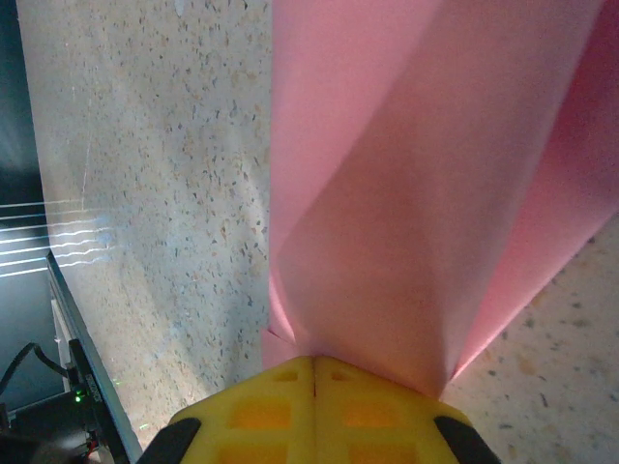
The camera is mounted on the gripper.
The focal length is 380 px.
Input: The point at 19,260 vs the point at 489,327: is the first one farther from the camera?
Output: Yes.
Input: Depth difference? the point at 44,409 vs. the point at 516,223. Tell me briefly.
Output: It's 306 millimetres deeper.
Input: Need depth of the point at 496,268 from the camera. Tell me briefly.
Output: I'd estimate 61 millimetres.
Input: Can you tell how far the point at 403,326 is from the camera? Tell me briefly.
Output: Roughly 77 millimetres from the viewpoint.
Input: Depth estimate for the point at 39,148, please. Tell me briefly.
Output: 475 millimetres.
